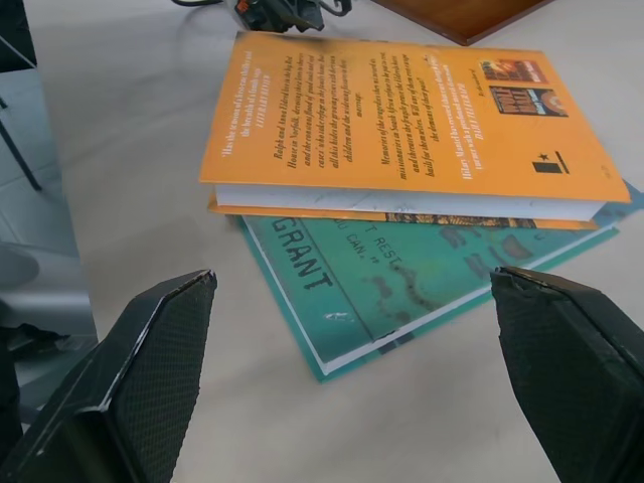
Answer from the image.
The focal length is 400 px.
Check the length of the book at pixel (332, 125).
(a) 23.5 cm
(b) 14.5 cm
=> (a) 23.5 cm
Estimate depth: the book at pixel (332, 125).
(a) 13.4 cm
(b) 23.8 cm
=> (b) 23.8 cm
